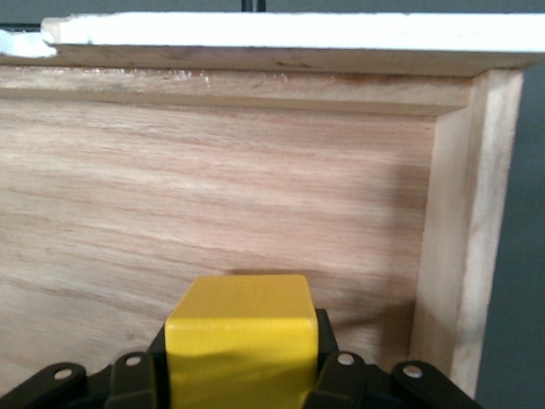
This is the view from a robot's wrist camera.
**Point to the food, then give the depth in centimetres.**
No food in this image.

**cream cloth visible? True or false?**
False.

